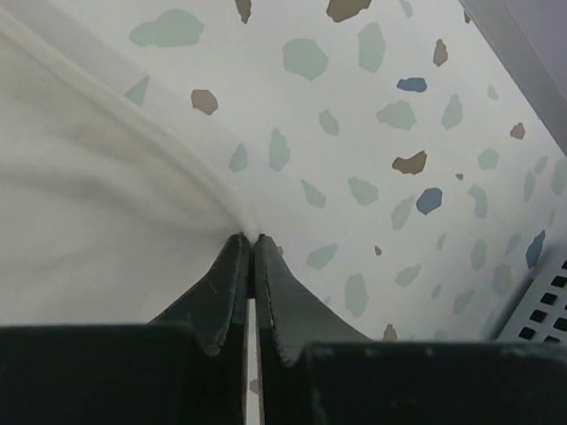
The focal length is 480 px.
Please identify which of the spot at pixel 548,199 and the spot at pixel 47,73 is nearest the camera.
spot at pixel 47,73
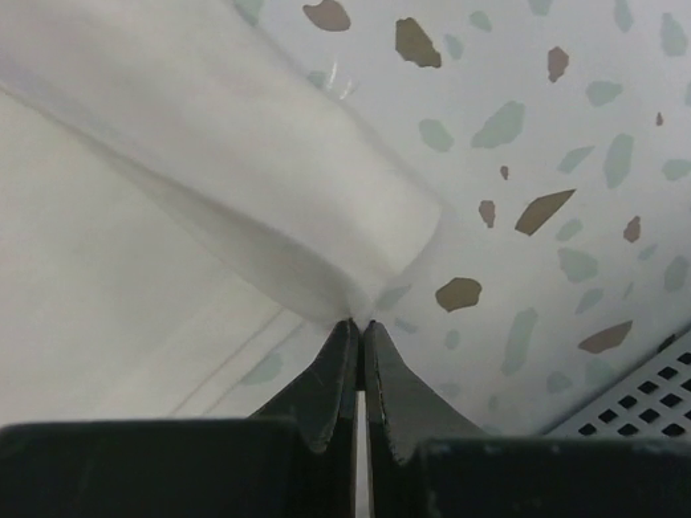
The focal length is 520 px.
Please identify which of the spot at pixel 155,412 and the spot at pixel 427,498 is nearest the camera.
spot at pixel 427,498
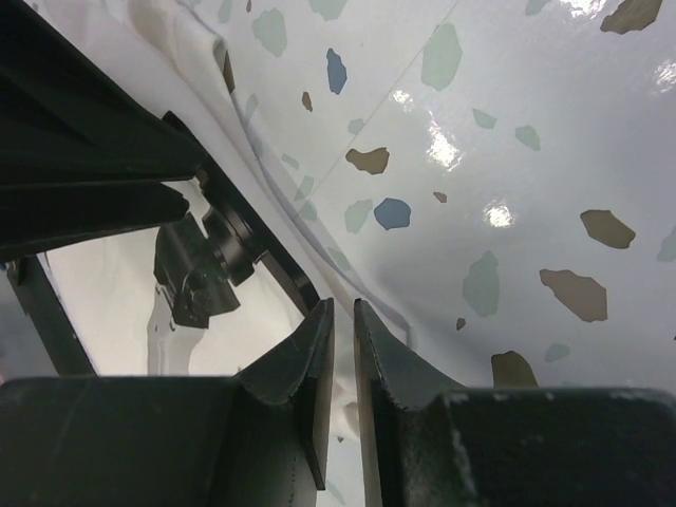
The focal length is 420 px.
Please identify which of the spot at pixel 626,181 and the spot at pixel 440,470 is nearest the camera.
spot at pixel 440,470
